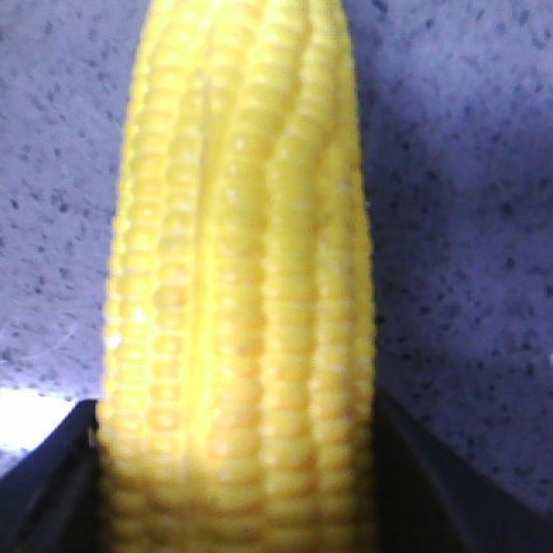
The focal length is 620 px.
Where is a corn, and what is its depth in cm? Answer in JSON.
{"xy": [233, 413], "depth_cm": 8.3}
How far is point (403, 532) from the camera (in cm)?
7.1
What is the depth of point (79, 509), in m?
0.078
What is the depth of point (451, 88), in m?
0.143
